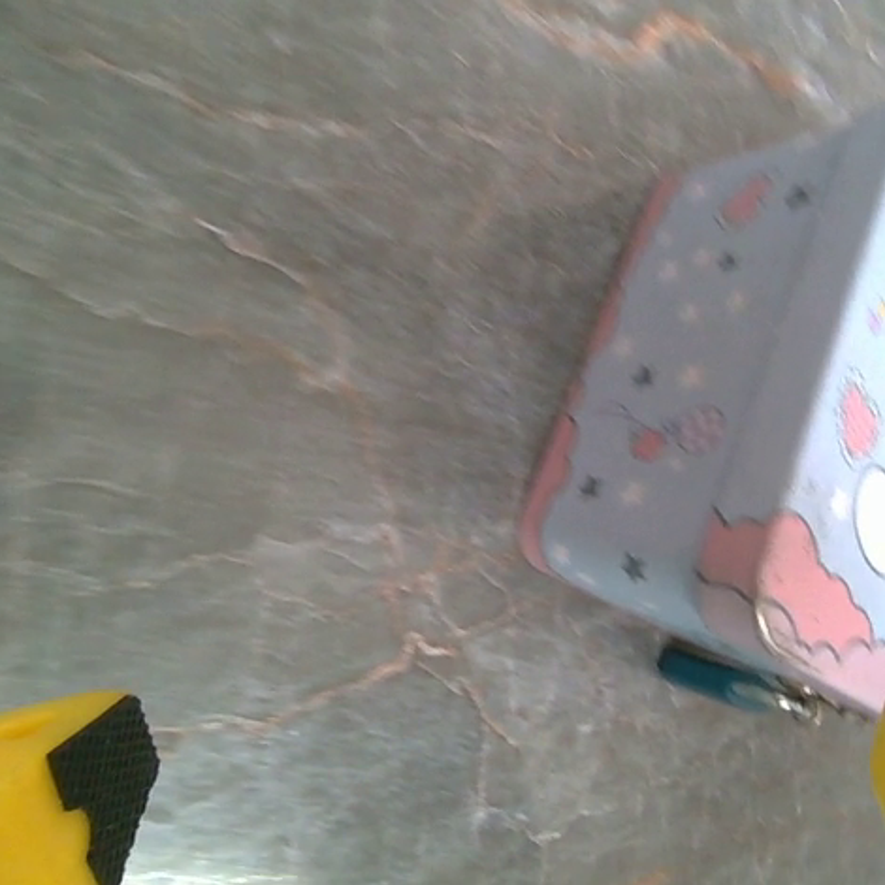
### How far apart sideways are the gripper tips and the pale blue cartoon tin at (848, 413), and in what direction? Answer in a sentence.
The horizontal offset in the image from the tool tip to the pale blue cartoon tin at (848, 413) is 0.067 metres to the right.

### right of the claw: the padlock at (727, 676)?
yes

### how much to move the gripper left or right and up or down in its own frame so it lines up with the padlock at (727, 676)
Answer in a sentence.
To line the gripper up with the padlock at (727, 676) in its own frame, it should move 0.063 metres to the right and 0.078 metres down.

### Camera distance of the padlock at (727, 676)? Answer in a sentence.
Along the camera's viewing axis, the padlock at (727, 676) is 0.211 metres out.

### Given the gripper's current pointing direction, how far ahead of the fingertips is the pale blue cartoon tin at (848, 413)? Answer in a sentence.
Projected onto the approach axis, the distance from the fingertips to the pale blue cartoon tin at (848, 413) comes to 0.067 metres.

